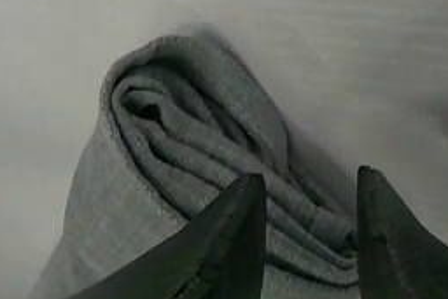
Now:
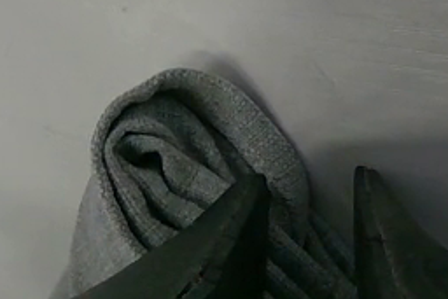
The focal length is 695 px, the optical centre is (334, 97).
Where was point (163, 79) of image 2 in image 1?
[159, 44]
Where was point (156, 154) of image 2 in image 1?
[155, 107]
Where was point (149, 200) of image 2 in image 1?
[151, 143]
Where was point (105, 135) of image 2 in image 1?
[112, 88]
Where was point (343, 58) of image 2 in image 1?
[315, 19]
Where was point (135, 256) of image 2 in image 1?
[144, 195]
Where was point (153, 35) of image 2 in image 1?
[143, 16]
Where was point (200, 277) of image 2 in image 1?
on the gripper
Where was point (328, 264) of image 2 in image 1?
[308, 201]
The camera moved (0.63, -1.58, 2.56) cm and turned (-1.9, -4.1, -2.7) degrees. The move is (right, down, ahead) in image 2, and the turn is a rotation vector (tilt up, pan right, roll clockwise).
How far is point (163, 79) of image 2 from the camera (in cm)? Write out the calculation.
In image 1: (159, 44)
Lens distortion: small
With the camera's turn undone = (159, 44) rotated by (1.9, 4.1, 2.7) degrees = (214, 15)
Disparity in y = 15 - 79 = -64 px
Pixels from centre = 15 - 97 = -82 px
Depth = (focal length × move down - pixels from centre × move ahead) / disparity = (695 × (-1.58) - (-82) × 2.56) / (-64) = (-1098.1 - (-209.92)) / (-64) = -888.18 / (-64) = 13.9 cm
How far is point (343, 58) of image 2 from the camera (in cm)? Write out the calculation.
In image 1: (315, 19)
Lens distortion: small
With the camera's turn undone = (315, 19) rotated by (1.9, 4.1, 2.7) degrees = (369, -4)
Disparity in y = -4 - 58 = -62 px
Pixels from centre = -4 - 97 = -101 px
Depth = (focal length × move down - pixels from centre × move ahead) / disparity = (695 × (-1.58) - (-101) × 2.56) / (-62) = (-1098.1 - (-258.56)) / (-62) = -839.54 / (-62) = 13.5 cm
